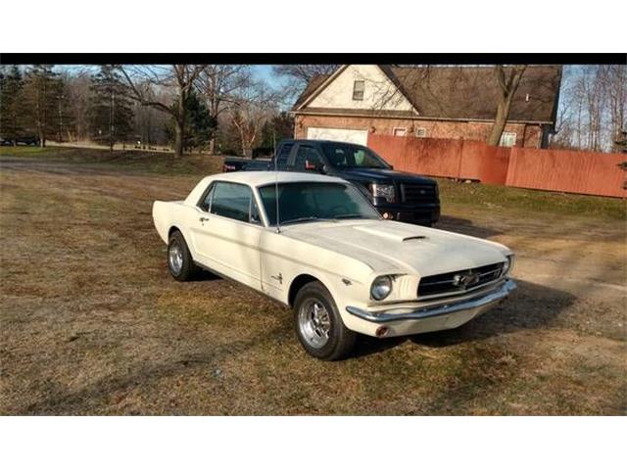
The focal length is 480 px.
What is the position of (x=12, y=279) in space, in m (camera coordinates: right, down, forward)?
(-3.63, 0.54, 5.73)

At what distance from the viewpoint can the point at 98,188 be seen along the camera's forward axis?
53.0 ft

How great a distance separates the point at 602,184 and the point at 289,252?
1899cm

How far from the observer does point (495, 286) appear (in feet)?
13.7

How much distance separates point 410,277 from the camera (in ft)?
11.3

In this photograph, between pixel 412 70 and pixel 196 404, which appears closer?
pixel 196 404

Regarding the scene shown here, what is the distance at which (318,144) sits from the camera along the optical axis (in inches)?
355

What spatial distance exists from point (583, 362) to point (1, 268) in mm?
6770

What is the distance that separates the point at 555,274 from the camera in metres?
7.36

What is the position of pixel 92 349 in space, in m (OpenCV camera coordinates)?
(-1.86, 0.96, 4.00)

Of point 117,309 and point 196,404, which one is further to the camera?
point 117,309

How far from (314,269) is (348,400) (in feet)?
3.34

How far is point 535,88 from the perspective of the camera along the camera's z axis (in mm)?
27484

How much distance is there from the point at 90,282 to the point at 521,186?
18.9 m

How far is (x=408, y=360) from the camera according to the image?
4.04 metres

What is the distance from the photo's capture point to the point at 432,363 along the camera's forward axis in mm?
3998

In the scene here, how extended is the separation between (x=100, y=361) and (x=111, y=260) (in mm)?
3347

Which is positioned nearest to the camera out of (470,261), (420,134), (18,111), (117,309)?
(470,261)

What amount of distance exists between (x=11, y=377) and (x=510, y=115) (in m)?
28.7

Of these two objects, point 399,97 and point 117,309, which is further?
point 399,97

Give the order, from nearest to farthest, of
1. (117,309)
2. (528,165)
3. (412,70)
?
(117,309), (528,165), (412,70)

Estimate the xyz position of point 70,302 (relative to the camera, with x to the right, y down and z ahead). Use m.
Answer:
(-2.60, 0.72, 5.09)

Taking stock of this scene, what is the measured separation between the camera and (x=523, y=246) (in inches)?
380
